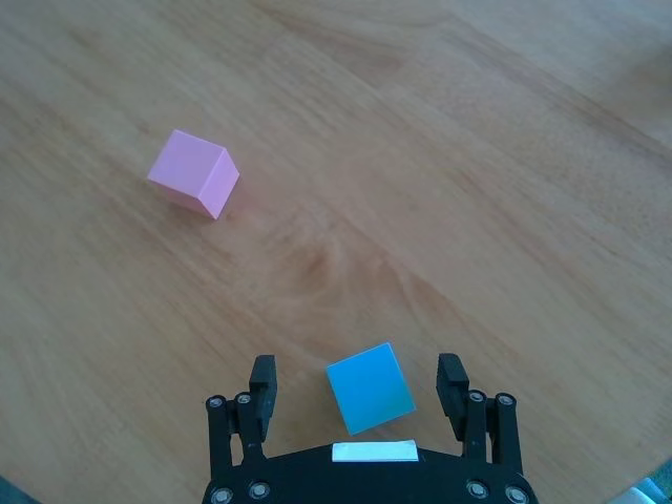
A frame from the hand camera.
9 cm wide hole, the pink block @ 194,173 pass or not Yes.
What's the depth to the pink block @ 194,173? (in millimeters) I'd say 204 mm.
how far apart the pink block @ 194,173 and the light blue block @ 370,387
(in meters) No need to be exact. Roughly 0.13 m in a straight line.
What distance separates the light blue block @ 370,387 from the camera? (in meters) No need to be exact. It's 0.18 m away.
